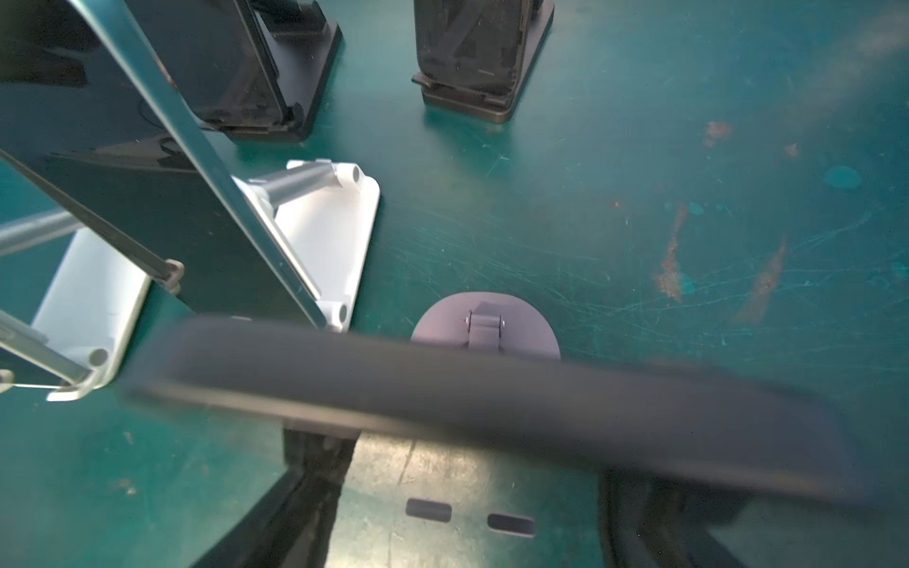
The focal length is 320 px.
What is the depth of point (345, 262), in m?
0.195
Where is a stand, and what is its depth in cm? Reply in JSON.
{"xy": [532, 325], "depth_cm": 17.6}
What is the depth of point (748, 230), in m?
0.184
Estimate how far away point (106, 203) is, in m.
0.112
